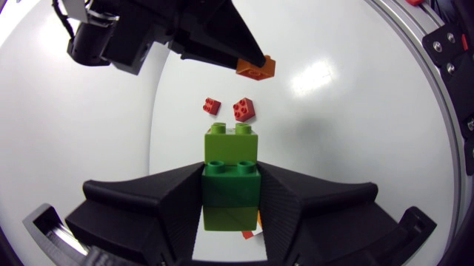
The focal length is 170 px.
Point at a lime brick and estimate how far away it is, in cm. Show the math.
Position in the image: (231, 143)
Opposite edges: (204, 144), (257, 144)
Size in pixels = 257 - 204 = 53 px
Real size ≈ 3.0 cm
Distance from the camera = focal length × real size / size in pixels = 170 × 3.0 / 53 = 9.6 cm
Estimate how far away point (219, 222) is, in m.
0.087
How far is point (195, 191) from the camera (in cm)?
7.4
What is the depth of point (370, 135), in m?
0.145
